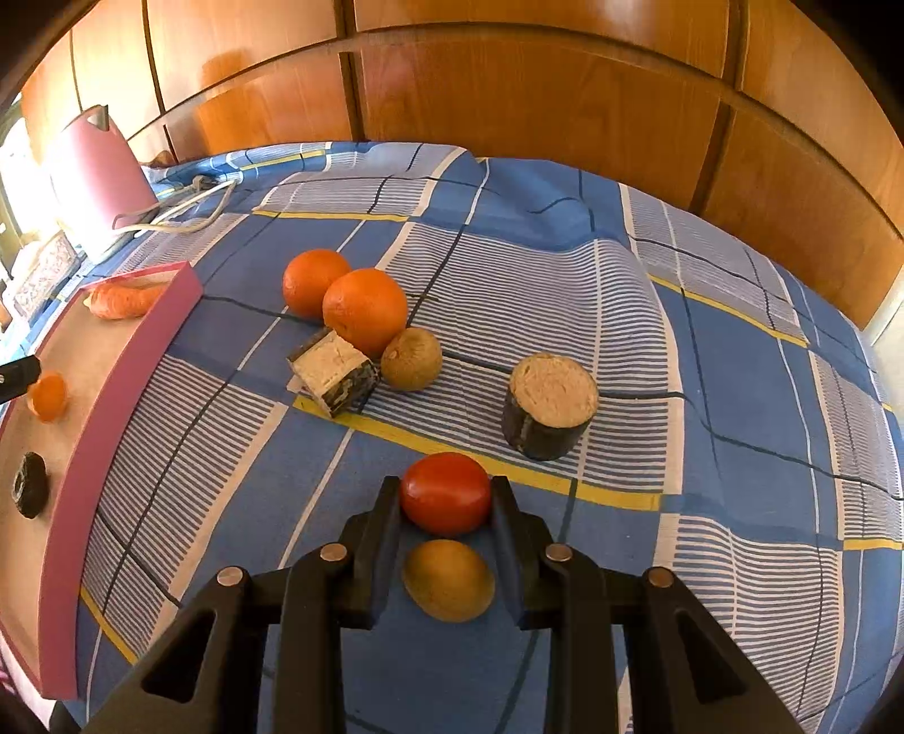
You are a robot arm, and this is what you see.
In the image, to move the red tomato seen at (444, 488) to the kiwi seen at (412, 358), is the direction down or up?
Up
Does the kiwi come in narrower than 10 millimeters? Yes or no?
No
